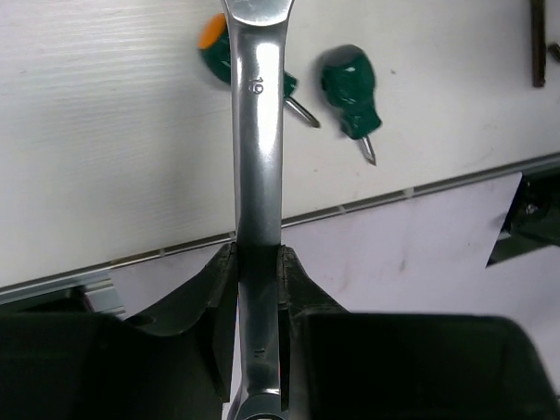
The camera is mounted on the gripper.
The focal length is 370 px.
- Identify the one closer to the camera: the wrench at pixel (258, 126) or the screwdrivers at pixel (349, 80).
= wrench
- Find the depth of the spot at (226, 130). [centimeters] Just the number.
= 24.2
- Less than 10 cm from the camera: is that where the spot at (17, 111) is? (Y/N)
= N
